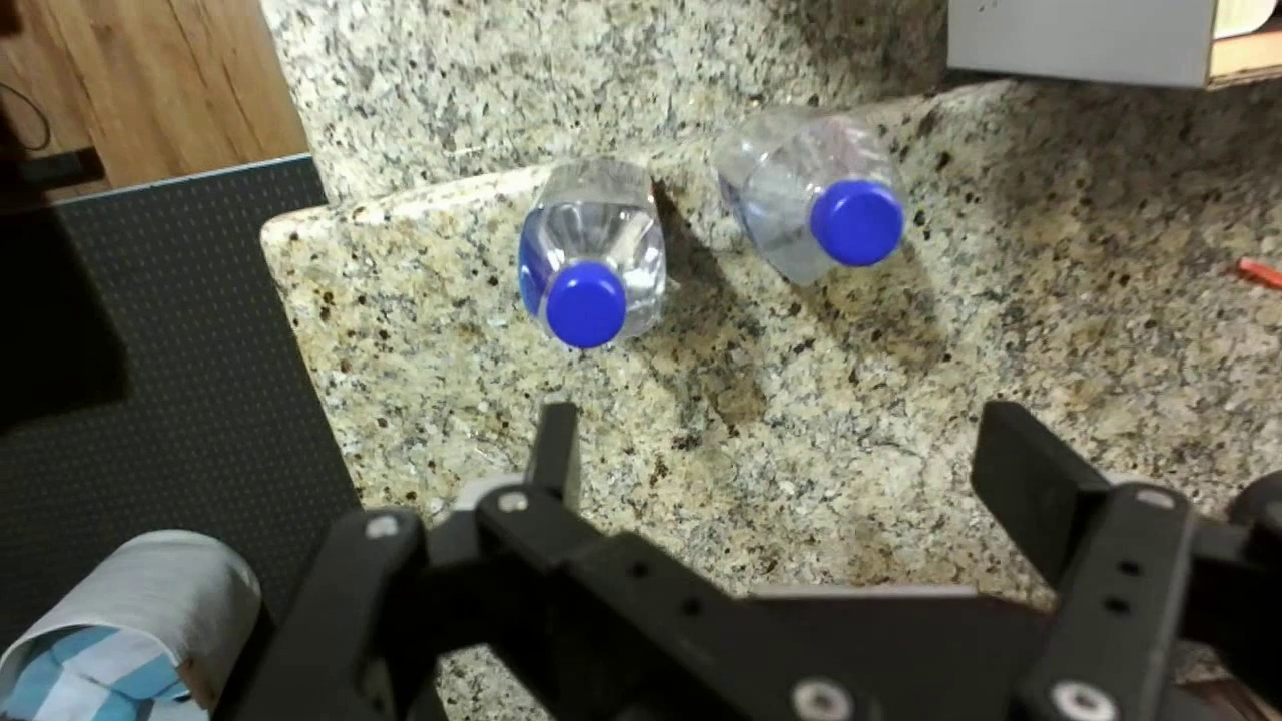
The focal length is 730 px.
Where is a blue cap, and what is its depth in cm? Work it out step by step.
Position in the image: (856, 213)
Edge pixels: (810, 223), (903, 223)
Apparent span = 903 - 810 = 93 px
Actual span: about 3.2 cm
Depth = focal length * actual span / apparent span = 730 * 3.2 / 93 = 25.1 cm
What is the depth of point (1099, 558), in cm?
9.5
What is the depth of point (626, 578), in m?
0.091
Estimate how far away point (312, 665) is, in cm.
8.3
